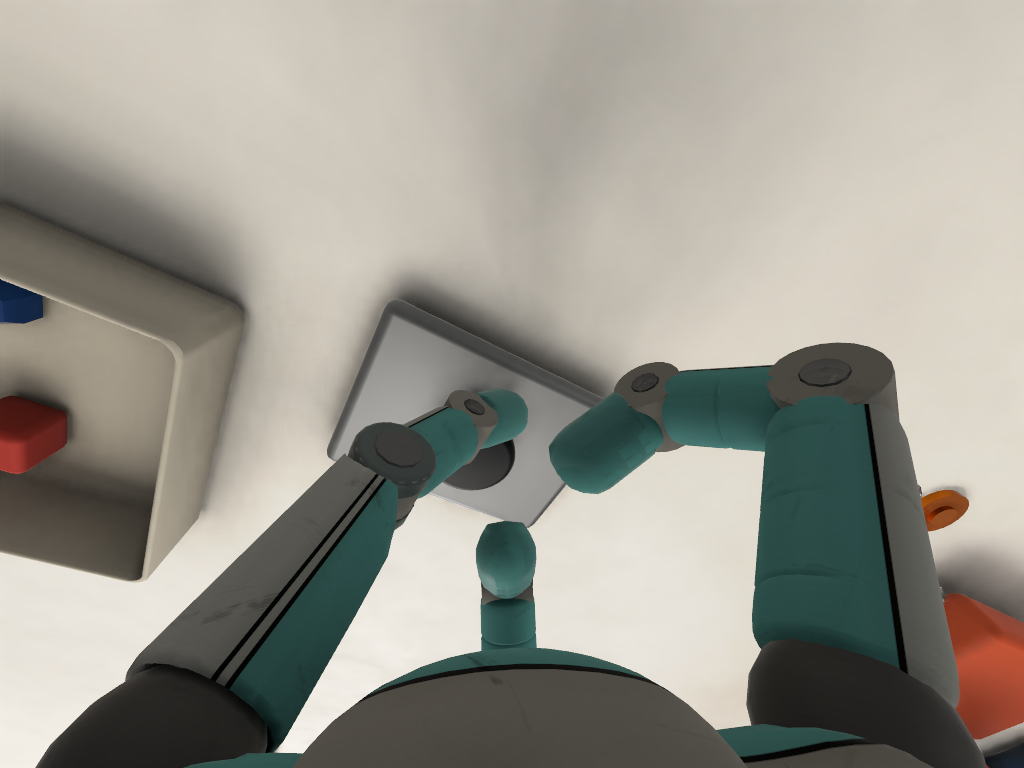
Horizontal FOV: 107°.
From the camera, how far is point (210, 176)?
15.3cm

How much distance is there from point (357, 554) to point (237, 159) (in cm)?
16.4

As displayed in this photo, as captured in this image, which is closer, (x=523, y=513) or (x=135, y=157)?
(x=135, y=157)

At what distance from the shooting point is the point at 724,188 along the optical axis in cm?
16.3

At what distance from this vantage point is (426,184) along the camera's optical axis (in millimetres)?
158

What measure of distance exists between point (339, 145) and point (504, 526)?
0.518 feet

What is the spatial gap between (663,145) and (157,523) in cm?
28.6

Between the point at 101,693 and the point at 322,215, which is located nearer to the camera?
the point at 322,215

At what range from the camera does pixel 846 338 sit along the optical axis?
0.660 ft

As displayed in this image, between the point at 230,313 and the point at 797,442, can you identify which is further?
the point at 230,313

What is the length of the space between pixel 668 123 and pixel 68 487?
363mm

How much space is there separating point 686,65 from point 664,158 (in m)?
0.030

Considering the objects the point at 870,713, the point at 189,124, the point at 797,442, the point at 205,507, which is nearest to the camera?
the point at 870,713

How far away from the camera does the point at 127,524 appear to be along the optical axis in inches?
8.73

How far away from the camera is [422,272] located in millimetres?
175

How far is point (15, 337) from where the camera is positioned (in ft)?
0.587

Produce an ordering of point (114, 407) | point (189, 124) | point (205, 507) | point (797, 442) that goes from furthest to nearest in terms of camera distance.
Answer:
point (205, 507)
point (114, 407)
point (189, 124)
point (797, 442)

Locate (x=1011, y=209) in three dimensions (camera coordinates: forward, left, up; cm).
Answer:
(17.3, -22.5, 7.9)

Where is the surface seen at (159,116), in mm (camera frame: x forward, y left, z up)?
(143, 132, 100)

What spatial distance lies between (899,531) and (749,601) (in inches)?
13.19

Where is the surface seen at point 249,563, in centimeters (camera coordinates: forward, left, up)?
(6.3, 4.3, -3.0)

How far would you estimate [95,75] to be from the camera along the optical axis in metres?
0.137

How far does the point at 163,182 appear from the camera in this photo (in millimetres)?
154
